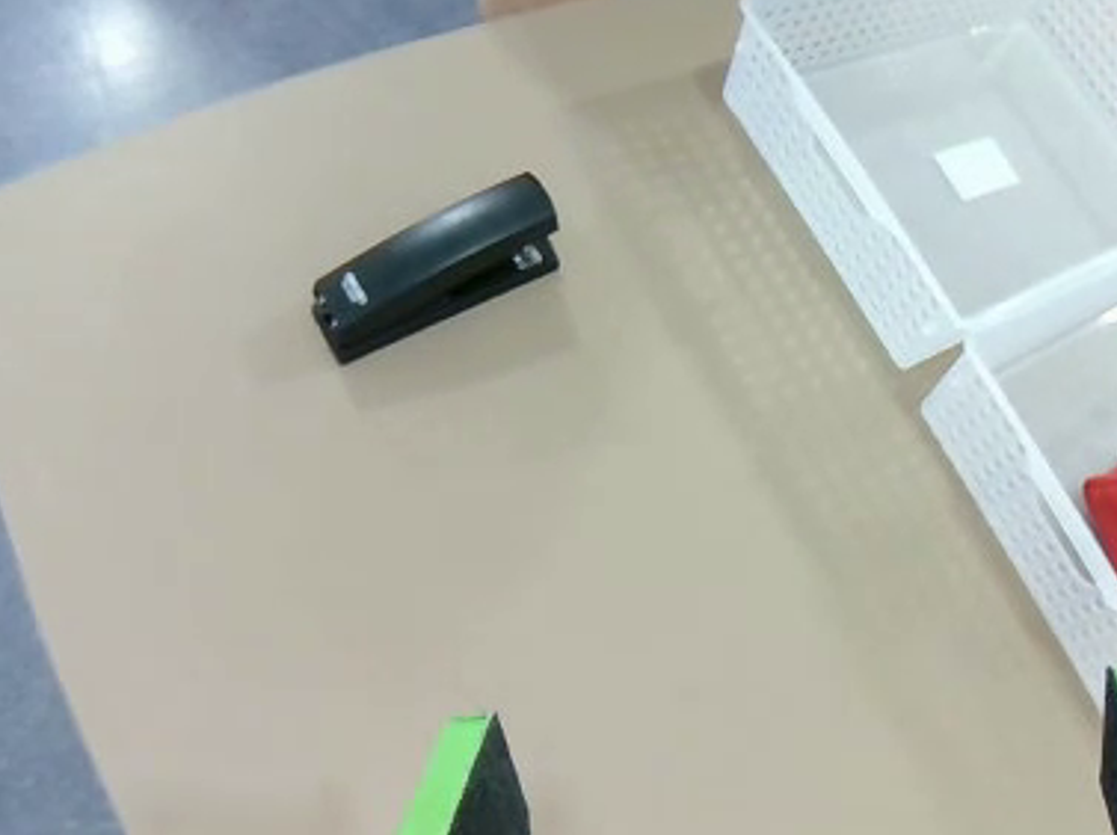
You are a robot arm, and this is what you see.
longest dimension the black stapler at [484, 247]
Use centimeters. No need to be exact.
I'd put the black stapler at [484, 247] at 12 cm.

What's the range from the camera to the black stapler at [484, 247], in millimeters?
I'd estimate 468 mm.

